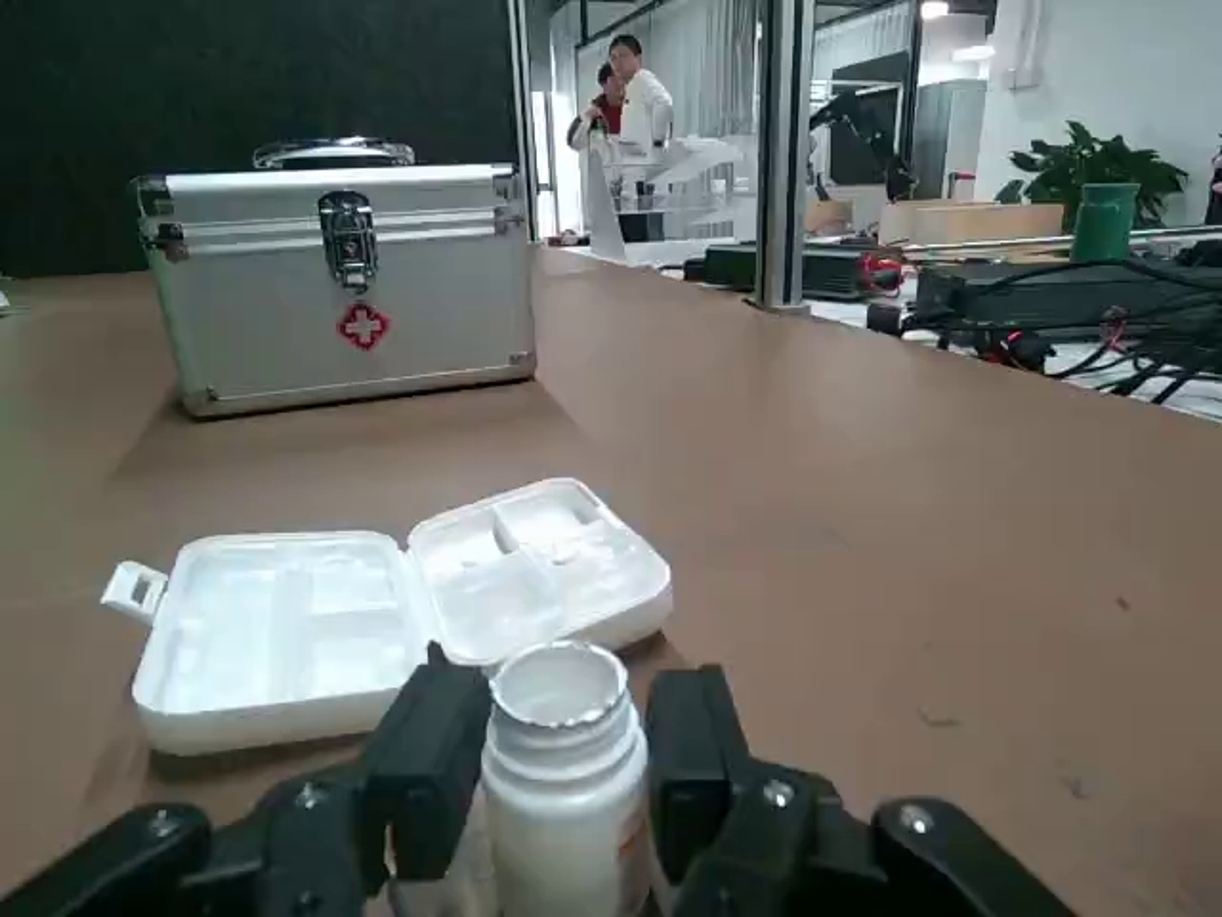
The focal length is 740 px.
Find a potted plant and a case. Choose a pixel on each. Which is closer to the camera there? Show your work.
Potted plant: pixel (1089, 161), depth ≈ 332.5 cm
Case: pixel (325, 285), depth ≈ 49.8 cm
Comparison: 49.8 < 332.5
Closer: case
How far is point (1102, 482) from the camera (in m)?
0.354
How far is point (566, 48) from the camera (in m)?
5.847
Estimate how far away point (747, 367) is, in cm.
59.5
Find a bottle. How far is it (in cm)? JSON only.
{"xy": [566, 753], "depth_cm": 11.9}
